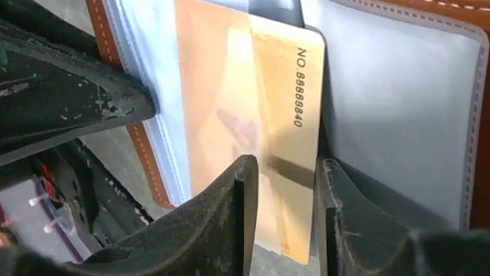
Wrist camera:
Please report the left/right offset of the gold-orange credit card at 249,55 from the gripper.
left: 0.4in
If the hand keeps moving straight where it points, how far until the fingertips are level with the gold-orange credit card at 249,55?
~0.8in
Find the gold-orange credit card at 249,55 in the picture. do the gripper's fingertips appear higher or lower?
lower
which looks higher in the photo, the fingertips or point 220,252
the fingertips
